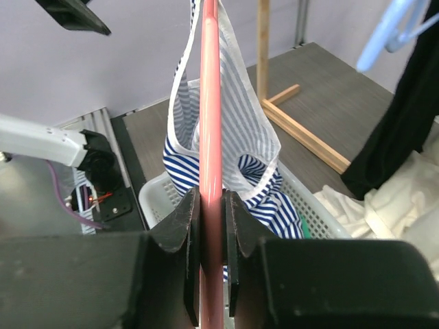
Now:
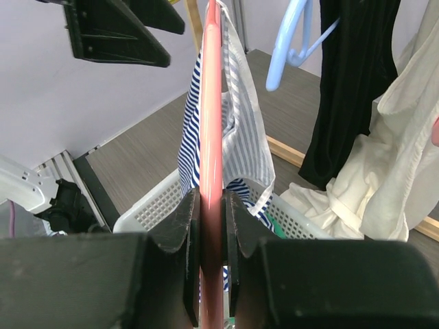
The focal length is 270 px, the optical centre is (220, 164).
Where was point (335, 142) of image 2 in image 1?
[391, 150]
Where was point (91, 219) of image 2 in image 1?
[118, 178]
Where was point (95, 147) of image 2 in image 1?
[134, 110]
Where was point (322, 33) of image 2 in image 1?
[424, 21]
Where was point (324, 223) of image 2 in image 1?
[354, 233]
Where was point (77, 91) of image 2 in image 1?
[127, 50]
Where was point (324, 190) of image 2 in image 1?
[361, 199]
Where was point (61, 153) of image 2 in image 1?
[100, 109]
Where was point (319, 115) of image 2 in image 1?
[386, 117]
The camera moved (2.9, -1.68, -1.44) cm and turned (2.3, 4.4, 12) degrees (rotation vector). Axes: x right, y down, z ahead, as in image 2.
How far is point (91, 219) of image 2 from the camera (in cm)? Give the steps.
Match in image 1: (118, 178)
Lens distortion: small
Corrected for the turn = (118, 178) rotated by (-2.3, -4.4, -12) degrees = (100, 213)
Disparity in x = 100 - 91 = 9 px, too small to triangulate
Depth by eye ≈ 62.4 cm
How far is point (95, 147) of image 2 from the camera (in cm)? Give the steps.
Match in image 1: (134, 110)
Lens distortion: small
Corrected for the turn = (134, 110) rotated by (-2.3, -4.4, -12) degrees = (103, 141)
Disparity in x = 103 - 95 = 8 px, too small to triangulate
Depth by eye ≈ 88.3 cm
